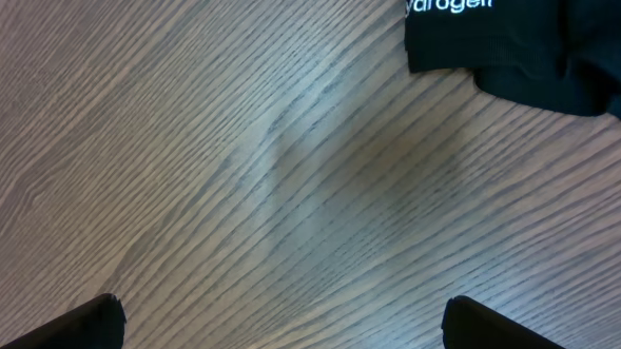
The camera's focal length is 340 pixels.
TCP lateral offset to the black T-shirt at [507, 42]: 117 mm to the right
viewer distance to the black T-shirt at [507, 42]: 178 mm
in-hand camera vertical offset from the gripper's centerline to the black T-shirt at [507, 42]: 67 mm up
